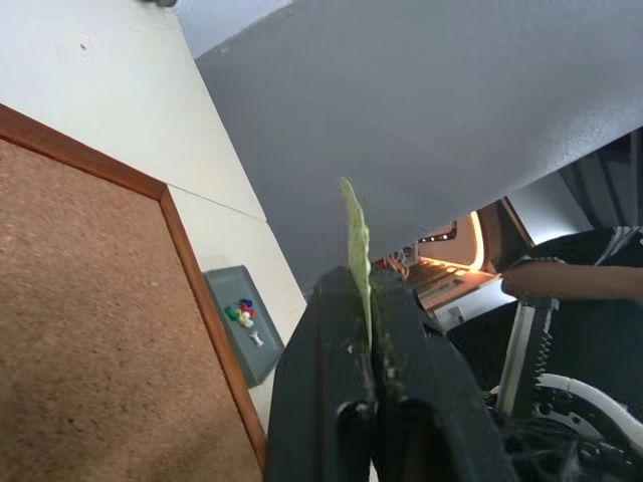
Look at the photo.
what is distance between the small flat dark grey tray at (244,322) and the point at (193,432)
No need to be exact.
Answer:
Close to 5 inches.
please estimate depth for the point at (193,432)
No need to be exact.
Answer:
Its depth is about 7 inches.
From where this photo was taken, how far away is the small flat dark grey tray at (244,322)? No need to be exact.
Answer:
Depth: 12 inches.
Please tell me whether the point at (482,49) or the point at (299,380) is farther from the camera.
Answer:
Farther: the point at (482,49)
Roughly how far is the point at (150,306) from the point at (482,49) in the actual scene? No need to be exact.
Answer:
I'd say 31 inches.
Is the point at (150,306) less than 10 inches from the camera? Return a boolean.
Answer:
true
